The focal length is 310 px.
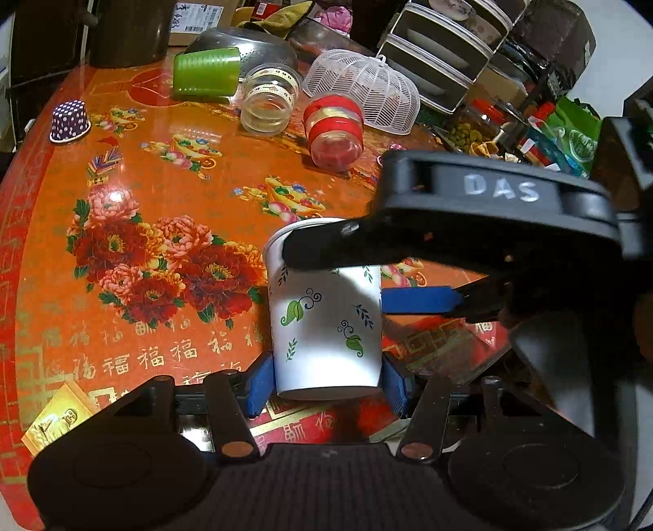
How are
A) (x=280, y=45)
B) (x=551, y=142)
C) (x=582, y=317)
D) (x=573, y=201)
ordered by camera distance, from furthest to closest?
(x=551, y=142), (x=280, y=45), (x=582, y=317), (x=573, y=201)

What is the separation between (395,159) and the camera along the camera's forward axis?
0.07 metres

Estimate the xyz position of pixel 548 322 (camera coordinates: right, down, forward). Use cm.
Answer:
(9.3, 1.4, 10.1)

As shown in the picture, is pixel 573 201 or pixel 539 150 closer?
pixel 573 201

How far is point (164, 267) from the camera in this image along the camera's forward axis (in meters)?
0.18

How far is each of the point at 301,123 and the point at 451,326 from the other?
31.8 centimetres

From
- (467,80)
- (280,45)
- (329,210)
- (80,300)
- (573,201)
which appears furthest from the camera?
(467,80)

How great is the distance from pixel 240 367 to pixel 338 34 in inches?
30.44

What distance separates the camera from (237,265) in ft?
0.67

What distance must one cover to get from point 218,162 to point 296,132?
13.5 centimetres

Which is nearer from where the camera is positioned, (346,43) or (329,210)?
(329,210)

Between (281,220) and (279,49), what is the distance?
403 mm

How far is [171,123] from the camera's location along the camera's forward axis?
26.9cm

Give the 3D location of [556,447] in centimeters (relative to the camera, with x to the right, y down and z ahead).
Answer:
(5.4, 3.7, 4.8)

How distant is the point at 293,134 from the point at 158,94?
199 millimetres

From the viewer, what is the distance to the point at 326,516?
4.1cm

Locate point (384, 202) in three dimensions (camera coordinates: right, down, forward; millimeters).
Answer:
(15, -22, 75)

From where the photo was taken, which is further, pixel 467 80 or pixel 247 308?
pixel 467 80

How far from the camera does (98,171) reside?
0.20m

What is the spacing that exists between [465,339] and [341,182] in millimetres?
206

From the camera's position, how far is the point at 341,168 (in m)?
0.31

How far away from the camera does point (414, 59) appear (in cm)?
51.2

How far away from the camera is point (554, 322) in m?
0.10
